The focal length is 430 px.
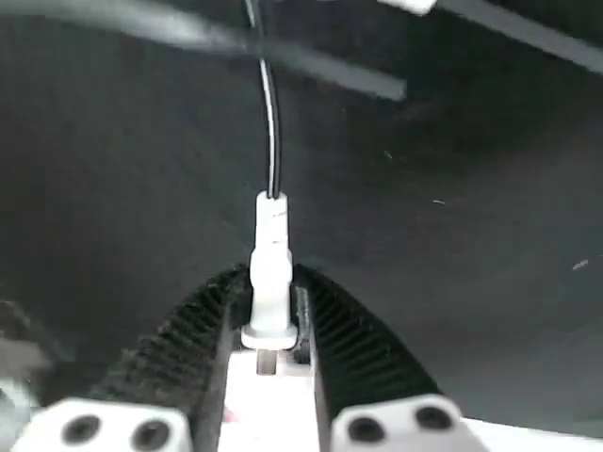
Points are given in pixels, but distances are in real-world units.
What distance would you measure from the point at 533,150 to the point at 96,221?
0.508ft

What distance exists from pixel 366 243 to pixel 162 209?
0.263 feet

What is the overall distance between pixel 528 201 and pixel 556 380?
19.4 cm

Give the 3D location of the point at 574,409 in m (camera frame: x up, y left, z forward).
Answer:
(-0.144, -0.211, 0.324)

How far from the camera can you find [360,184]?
0.479 ft

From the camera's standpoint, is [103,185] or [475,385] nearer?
[103,185]

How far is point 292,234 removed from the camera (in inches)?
6.63

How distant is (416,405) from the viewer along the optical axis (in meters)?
0.078

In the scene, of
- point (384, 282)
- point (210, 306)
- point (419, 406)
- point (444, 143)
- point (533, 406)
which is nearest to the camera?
point (419, 406)

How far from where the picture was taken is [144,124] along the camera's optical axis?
129 millimetres

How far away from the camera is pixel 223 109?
12.4 centimetres

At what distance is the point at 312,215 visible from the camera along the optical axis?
15.9 centimetres

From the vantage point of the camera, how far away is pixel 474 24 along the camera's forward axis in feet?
0.340

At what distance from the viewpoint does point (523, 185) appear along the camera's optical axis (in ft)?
0.475

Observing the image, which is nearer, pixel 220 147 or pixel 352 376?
pixel 352 376

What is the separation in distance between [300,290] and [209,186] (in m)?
0.052

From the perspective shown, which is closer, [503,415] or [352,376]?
[352,376]

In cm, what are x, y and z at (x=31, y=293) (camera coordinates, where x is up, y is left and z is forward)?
(-3.6, 12.8, 20.9)

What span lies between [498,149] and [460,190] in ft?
0.064

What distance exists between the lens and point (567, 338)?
232mm

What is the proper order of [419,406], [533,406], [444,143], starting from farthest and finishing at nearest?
[533,406]
[444,143]
[419,406]

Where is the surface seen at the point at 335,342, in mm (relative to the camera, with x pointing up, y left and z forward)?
(-28, -9, 98)

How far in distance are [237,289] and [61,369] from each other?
232 millimetres
